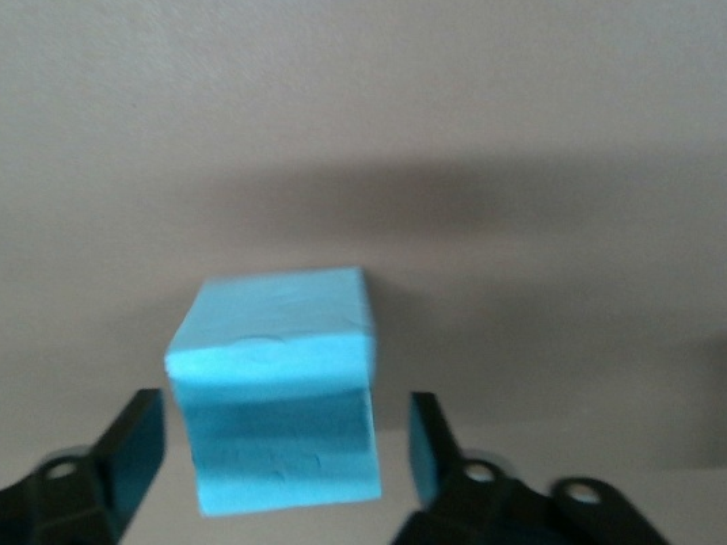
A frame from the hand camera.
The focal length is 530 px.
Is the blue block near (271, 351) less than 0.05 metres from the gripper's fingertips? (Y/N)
Y
